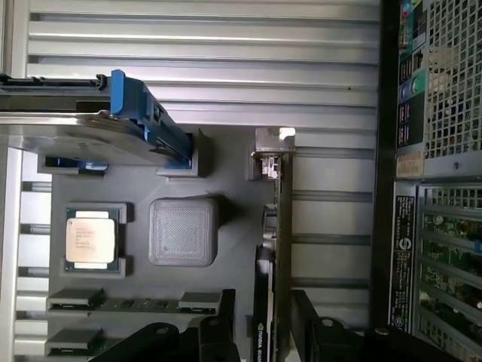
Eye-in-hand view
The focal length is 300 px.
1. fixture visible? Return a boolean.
True
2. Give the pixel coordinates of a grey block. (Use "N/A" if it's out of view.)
(184, 231)
